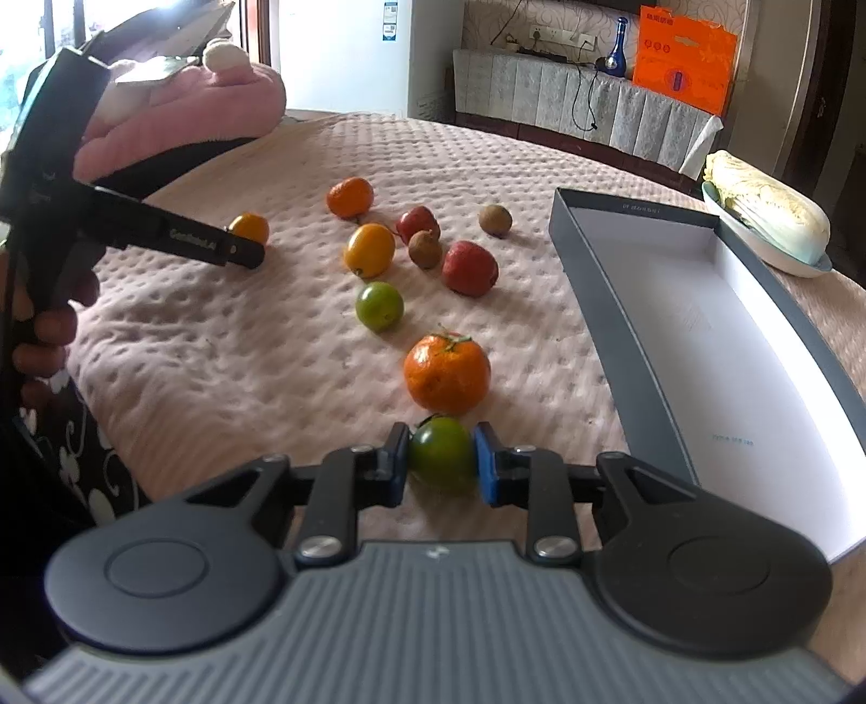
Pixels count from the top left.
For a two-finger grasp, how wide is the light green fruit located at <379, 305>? approximately 0.027 meters
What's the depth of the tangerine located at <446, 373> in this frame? approximately 0.171 meters
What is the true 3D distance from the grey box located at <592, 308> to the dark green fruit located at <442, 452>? approximately 0.144 meters
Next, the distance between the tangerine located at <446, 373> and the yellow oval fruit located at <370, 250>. approximately 0.115 meters
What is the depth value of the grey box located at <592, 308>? approximately 0.226 meters
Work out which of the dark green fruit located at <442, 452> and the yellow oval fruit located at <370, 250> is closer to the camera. the dark green fruit
